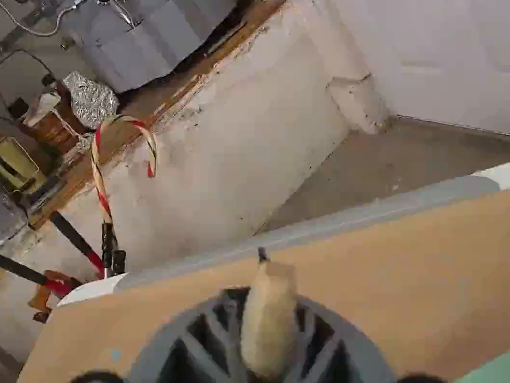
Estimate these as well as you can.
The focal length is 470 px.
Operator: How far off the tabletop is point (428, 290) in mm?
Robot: Point (428, 290) is 0 mm above the tabletop.
